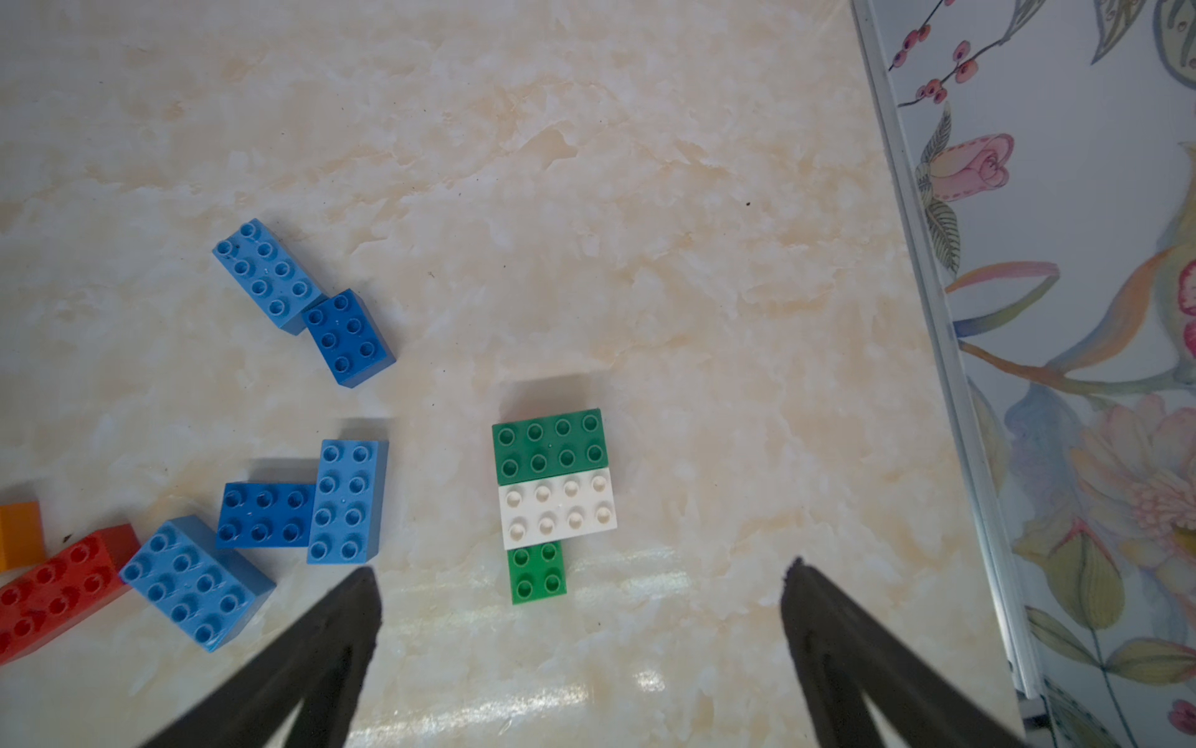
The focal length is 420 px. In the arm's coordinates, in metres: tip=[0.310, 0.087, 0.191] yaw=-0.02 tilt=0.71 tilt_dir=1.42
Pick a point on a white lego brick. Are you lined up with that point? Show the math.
White lego brick: at (558, 507)
Where the gripper would land if lowered straight down: (556, 524)
Error right in the image ≈ 0.001 m
Error up in the image ≈ 0.008 m
Image right, in the arm's axes = (cos(yaw), sin(yaw)) = (cos(-0.02), sin(-0.02)) = (1.000, -0.020)
Image up, in the arm's axes = (-sin(yaw), cos(yaw)) = (0.020, 1.000)
Move = error right · image right + error up · image up = 0.001 · (1.000, -0.020) + 0.008 · (0.020, 1.000) = (0.001, 0.008) m
New position = tip + move = (0.310, 0.087) + (0.001, 0.008) = (0.311, 0.095) m
Length of the move = √(0.001² + 0.008²) = 0.008 m
Lined up (within 0.02 m)? 0.008 < 0.02, so yes
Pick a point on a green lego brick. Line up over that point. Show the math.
Green lego brick: at (558, 445)
Where the gripper would land if lowered straight down: (556, 524)
Error right in the image ≈ 0.000 m
Error up in the image ≈ 0.041 m
Image right, in the arm's axes = (cos(yaw), sin(yaw)) = (cos(-0.02), sin(-0.02)) = (1.000, -0.020)
Image up, in the arm's axes = (-sin(yaw), cos(yaw)) = (0.020, 1.000)
Move = error right · image right + error up · image up = 0.000 · (1.000, -0.020) + 0.041 · (0.020, 1.000) = (0.001, 0.041) m
New position = tip + move = (0.310, 0.087) + (0.001, 0.041) = (0.311, 0.128) m
Length of the move = √(0.001² + 0.041²) = 0.041 m
Lined up before the move (within 0.02 m)? 0.041 ≥ 0.02, so no
